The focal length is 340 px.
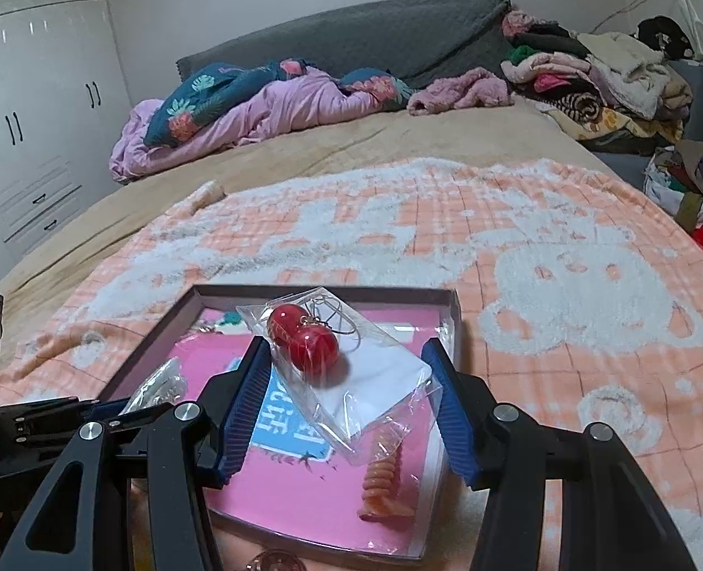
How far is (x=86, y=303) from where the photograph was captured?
48.1 centimetres

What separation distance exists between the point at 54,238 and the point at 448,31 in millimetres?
2158

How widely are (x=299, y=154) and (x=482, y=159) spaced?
22.30 inches

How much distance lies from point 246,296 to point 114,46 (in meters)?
3.120

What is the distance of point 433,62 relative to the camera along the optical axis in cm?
154.0

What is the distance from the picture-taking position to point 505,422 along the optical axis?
0.071 metres

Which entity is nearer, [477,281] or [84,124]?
[477,281]

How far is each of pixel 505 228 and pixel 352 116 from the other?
1084 mm

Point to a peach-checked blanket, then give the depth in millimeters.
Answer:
(573, 296), 300 millimeters

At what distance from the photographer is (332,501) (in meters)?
0.198

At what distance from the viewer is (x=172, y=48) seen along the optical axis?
1.864 metres

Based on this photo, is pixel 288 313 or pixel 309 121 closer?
pixel 288 313

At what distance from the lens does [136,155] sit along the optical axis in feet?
4.329

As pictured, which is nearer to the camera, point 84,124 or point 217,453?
point 217,453

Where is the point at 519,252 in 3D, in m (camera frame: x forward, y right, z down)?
(0.381, 0.204, -0.037)

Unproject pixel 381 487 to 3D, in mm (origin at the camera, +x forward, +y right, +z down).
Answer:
(187, 19, 127)

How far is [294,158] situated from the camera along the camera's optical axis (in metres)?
0.975

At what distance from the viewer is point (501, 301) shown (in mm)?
322
